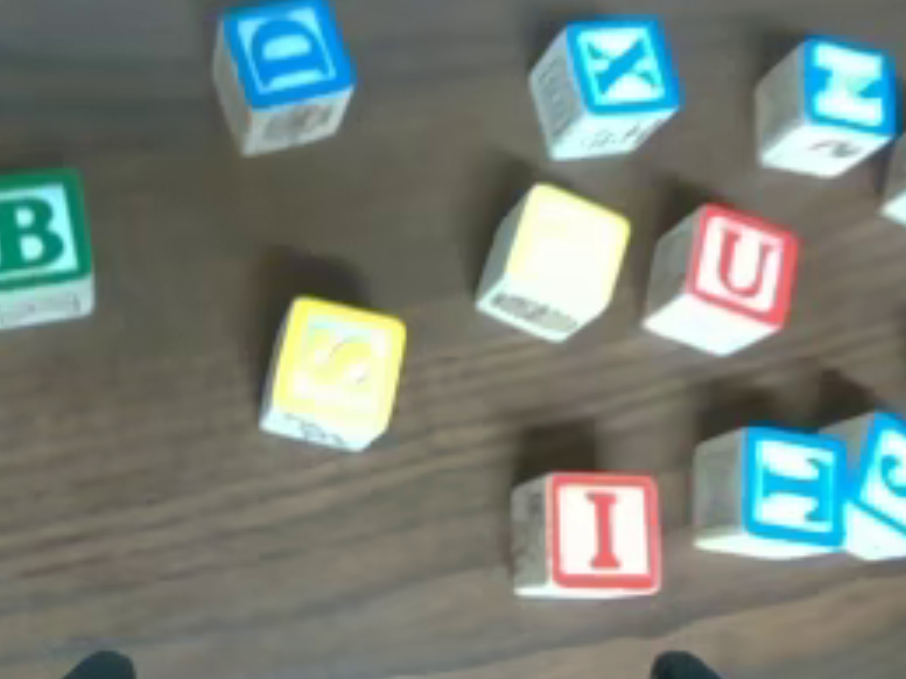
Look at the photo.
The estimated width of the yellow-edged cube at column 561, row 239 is 3 centimeters.
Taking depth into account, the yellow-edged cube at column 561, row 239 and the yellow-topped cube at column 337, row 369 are 7 centimeters apart.
